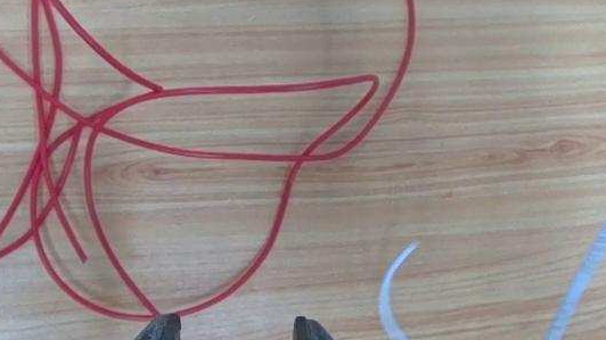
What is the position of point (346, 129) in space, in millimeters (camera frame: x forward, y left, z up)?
(248, -14, 13)

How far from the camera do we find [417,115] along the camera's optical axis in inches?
10.06

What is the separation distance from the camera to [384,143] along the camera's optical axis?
252 mm

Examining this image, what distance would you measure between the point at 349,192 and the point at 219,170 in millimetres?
44

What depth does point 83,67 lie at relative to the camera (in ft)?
0.724

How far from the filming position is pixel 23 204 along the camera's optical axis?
214 millimetres

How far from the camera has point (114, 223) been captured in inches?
8.77

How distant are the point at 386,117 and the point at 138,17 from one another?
87 mm

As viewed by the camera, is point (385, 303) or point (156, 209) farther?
point (385, 303)

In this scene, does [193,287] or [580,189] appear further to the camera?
[580,189]

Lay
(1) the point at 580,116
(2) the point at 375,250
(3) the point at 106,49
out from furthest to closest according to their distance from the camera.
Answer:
(1) the point at 580,116 > (2) the point at 375,250 > (3) the point at 106,49

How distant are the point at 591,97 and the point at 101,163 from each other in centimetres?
17.4

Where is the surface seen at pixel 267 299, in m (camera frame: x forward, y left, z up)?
(0.238, 0.012, -0.042)

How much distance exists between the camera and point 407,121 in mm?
254

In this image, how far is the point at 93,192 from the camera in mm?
221

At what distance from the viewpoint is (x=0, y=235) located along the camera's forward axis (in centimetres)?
21.2

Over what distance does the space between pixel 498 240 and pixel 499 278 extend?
13mm

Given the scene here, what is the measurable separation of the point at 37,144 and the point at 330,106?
0.307 feet

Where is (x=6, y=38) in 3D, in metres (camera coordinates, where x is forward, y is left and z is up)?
(0.214, 0.087, 0.039)

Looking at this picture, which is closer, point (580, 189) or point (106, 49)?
point (106, 49)

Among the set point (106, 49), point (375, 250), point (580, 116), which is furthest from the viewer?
point (580, 116)

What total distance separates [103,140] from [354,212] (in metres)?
0.085

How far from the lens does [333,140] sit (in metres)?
0.246
